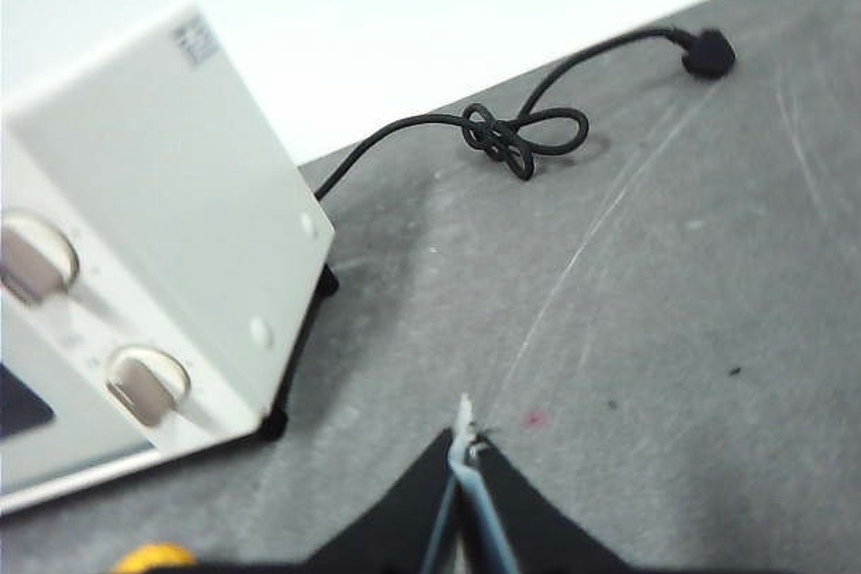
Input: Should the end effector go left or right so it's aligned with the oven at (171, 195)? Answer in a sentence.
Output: To bring the tool in line with the oven at (171, 195), nudge it left.
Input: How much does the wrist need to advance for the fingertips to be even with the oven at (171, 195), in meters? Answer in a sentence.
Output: Counting only the direction the gripper points, the oven at (171, 195) is ahead of the jaw tips by 0.192 meters.
